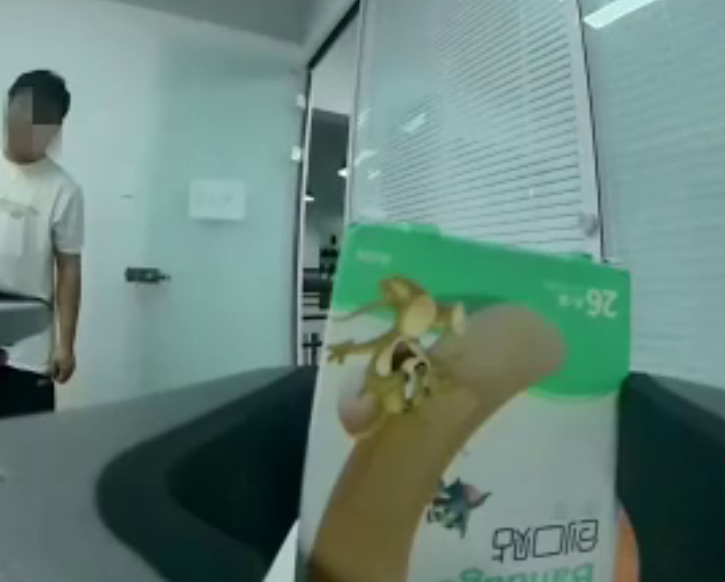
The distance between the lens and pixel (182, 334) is 2.278 meters.
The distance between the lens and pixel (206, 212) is 2.254 meters.
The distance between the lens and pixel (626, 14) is 0.464 meters.
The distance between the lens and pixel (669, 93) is 0.430 meters.
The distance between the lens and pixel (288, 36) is 2.286 meters.
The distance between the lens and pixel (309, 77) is 2.364 meters.
